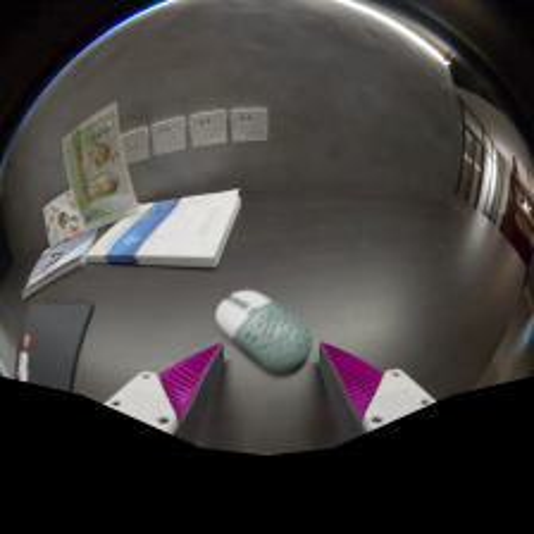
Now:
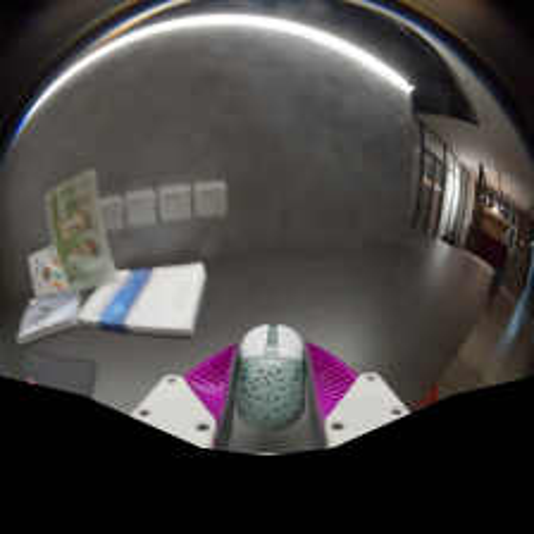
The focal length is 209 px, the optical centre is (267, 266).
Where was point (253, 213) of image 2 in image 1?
[298, 142]
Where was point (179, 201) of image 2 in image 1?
[213, 124]
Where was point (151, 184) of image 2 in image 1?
[182, 112]
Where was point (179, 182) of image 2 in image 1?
[214, 108]
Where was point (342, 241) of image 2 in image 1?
[392, 188]
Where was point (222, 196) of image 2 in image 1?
[263, 120]
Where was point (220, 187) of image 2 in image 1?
[261, 111]
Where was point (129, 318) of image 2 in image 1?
[143, 249]
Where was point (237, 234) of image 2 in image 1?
[278, 164]
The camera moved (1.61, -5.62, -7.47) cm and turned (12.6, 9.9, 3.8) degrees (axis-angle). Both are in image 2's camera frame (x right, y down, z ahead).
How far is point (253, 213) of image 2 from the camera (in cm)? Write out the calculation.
Same point in image 1: (298, 142)
Lens distortion: too large to triangulate
Depth ≈ 61.1 cm
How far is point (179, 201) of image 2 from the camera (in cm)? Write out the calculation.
Same point in image 1: (213, 124)
Lens distortion: too large to triangulate
Depth ≈ 51.5 cm
